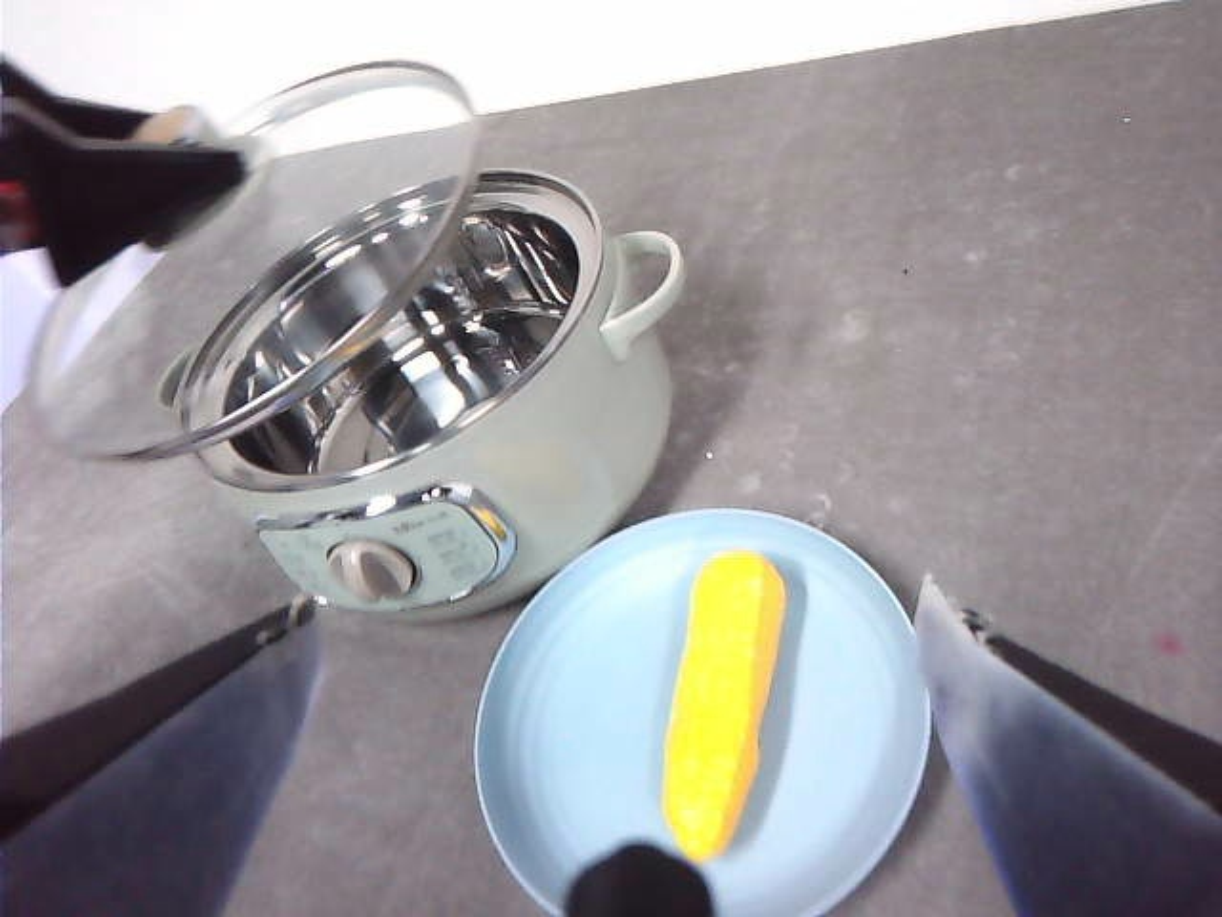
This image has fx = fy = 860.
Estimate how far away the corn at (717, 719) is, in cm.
35.6
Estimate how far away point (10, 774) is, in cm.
7.8
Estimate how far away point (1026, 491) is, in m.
0.413
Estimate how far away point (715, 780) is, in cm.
33.4
